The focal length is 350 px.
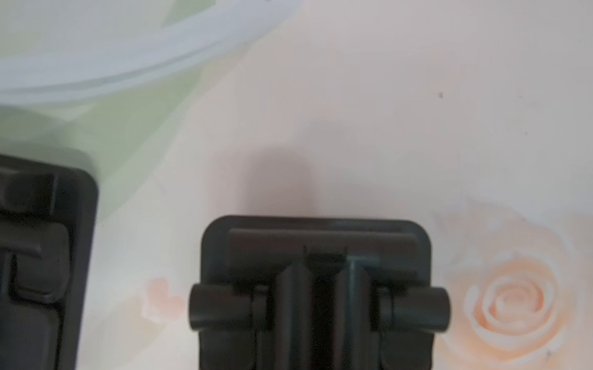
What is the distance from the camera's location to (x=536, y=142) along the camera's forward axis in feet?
0.418

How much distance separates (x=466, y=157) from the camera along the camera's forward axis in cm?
12.9

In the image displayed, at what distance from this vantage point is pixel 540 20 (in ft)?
0.425

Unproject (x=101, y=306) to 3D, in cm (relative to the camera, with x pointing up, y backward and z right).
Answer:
(-4.4, -13.5, -7.4)

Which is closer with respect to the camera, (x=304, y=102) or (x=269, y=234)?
(x=269, y=234)

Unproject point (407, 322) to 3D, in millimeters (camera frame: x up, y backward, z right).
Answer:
(-35, -91, 31)

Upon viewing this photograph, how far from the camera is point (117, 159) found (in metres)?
0.137

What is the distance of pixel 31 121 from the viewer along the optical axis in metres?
0.139

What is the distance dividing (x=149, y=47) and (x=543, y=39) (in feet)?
0.473

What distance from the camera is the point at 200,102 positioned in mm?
136

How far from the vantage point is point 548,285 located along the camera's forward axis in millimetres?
125

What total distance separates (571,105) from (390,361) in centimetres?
11.1

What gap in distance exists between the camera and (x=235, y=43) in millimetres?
136

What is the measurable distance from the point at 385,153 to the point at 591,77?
3.15 inches

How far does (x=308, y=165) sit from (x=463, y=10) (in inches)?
3.04

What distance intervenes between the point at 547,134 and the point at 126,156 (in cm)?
15.7

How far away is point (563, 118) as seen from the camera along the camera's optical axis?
12.7 cm

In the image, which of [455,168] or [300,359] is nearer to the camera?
[300,359]

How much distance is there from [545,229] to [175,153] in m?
0.142

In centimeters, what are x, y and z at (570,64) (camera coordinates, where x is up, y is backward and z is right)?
(4.1, -12.8, 10.1)

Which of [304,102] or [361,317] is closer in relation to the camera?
[361,317]
